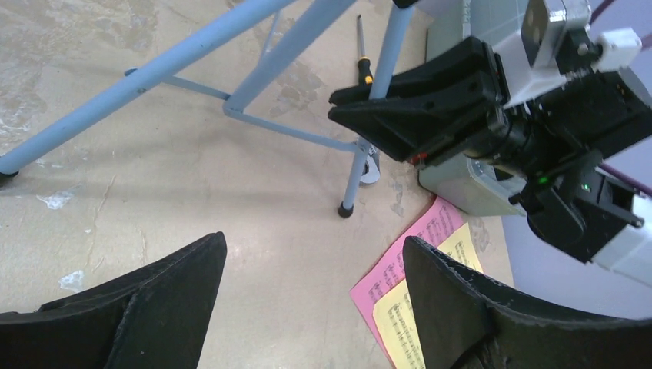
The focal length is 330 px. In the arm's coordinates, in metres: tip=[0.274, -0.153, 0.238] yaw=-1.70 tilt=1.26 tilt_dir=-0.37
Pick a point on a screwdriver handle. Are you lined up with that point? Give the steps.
Screwdriver handle: pixel (363, 69)
Going straight down, the gripper lands at: (180, 273)
Offset right in the image ≈ 0.227 m
Offset up in the image ≈ 0.332 m
Image right, in the arm's axes = (cos(yaw), sin(yaw)) = (cos(-1.70), sin(-1.70)) = (-0.129, -0.992)
Image up, in the arm's axes = (-sin(yaw), cos(yaw)) = (0.992, -0.129)
Move = offset right * image right + offset up * image up = 0.227 * (-0.129, -0.992) + 0.332 * (0.992, -0.129) = (0.300, -0.268) m
Target = tip + move = (0.274, -0.153) + (0.300, -0.268) = (0.574, -0.421) m
Length of the move = sqrt(0.300^2 + (-0.268)^2) = 0.402 m
Lined up (within 0.02 m)? 0.402 >= 0.02, so no
